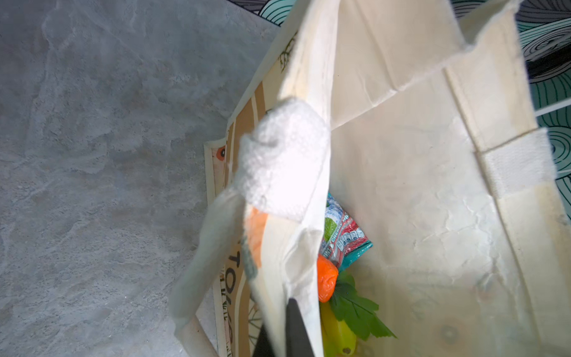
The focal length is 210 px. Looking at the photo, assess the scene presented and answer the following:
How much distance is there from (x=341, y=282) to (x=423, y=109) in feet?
0.59

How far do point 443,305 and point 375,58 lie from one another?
0.24 m

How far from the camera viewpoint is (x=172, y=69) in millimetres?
330

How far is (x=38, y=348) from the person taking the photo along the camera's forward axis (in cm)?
19.4

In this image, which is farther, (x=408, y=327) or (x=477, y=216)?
(x=408, y=327)

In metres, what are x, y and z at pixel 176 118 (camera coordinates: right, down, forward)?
(-0.163, -0.084, 0.315)

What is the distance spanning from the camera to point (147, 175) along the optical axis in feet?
0.91

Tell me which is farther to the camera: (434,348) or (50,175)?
(50,175)

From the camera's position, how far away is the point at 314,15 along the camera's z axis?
0.08m

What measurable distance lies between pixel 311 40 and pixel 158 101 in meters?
0.31

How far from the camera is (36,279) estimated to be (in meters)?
0.20

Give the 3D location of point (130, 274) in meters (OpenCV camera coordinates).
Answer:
(-0.185, 0.107, 0.242)

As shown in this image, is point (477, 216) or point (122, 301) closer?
point (477, 216)

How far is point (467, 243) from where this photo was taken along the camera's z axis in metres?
0.20

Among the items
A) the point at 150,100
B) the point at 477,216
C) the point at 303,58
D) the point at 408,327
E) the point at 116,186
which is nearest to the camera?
the point at 303,58

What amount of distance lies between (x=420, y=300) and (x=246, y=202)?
0.843 ft

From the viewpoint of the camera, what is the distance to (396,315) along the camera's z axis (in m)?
0.24

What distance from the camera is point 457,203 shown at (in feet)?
0.66

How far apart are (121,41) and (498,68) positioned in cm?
42.1

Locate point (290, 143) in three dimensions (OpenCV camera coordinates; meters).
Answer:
(0.001, -0.011, 0.071)

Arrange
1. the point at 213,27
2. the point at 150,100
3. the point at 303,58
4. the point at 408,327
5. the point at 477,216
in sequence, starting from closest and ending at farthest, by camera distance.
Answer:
the point at 303,58 → the point at 477,216 → the point at 408,327 → the point at 150,100 → the point at 213,27

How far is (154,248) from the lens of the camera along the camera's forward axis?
260 millimetres

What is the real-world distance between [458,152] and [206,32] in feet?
1.34
